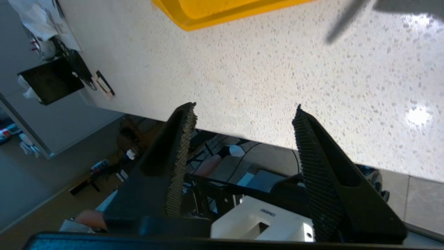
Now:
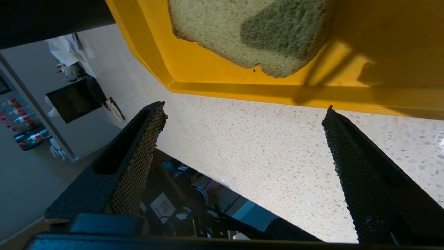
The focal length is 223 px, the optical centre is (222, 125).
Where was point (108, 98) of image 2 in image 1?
[94, 73]
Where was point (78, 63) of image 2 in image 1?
[56, 37]
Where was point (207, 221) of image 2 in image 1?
[209, 191]
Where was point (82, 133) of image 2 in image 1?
[57, 127]
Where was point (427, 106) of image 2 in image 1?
out of view
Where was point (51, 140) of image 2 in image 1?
[21, 136]
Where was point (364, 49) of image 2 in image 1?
out of view
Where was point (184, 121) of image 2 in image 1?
[195, 70]
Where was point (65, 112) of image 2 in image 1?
[44, 93]
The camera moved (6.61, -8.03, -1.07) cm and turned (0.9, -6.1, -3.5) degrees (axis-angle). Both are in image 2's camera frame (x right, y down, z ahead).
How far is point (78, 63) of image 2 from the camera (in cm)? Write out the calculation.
In image 1: (56, 37)
Lens distortion: small
Corrected for the turn = (56, 37) rotated by (-0.9, 6.1, 3.5) degrees = (96, 38)
Shift in y = 38 − 63 = -25 px
Pixels from centre = 38 − 125 = -87 px
Depth = (focal length × move down − pixels from centre × move ahead) / shift = (223 × (-8.03) − (-87) × (-1.07)) / (-25) = (-1790.69 − 93.09) / (-25) = -1883.78 / (-25) = 75.4 cm
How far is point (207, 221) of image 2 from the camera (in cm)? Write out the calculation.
In image 1: (209, 191)
Lens distortion: small
Corrected for the turn = (209, 191) rotated by (-0.9, 6.1, 3.5) degrees = (229, 195)
Shift in y = 195 − 221 = -26 px
Pixels from centre = 195 − 125 = 70 px
Depth = (focal length × move down − pixels from centre × move ahead) / shift = (223 × (-8.03) − 70 × (-1.07)) / (-26) = (-1790.69 − (-74.9)) / (-26) = -1715.79 / (-26) = 66.0 cm
